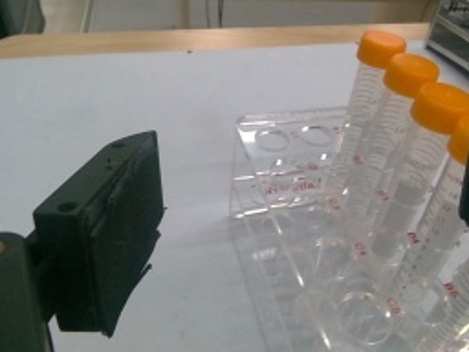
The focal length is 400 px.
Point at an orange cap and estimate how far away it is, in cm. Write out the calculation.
Pixel: (383, 43)
Opposite edges: (360, 42), (394, 54)
Span in the image = √((394 − 360)² + (54 − 42)²) = 36 px
Real span ≈ 1.6 cm
Distance from the camera = focal length × real span / span in the image = 400 × 1.6 / 36 = 17.8 cm
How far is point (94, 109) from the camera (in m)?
0.319
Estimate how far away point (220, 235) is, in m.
0.236
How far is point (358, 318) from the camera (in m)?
0.129
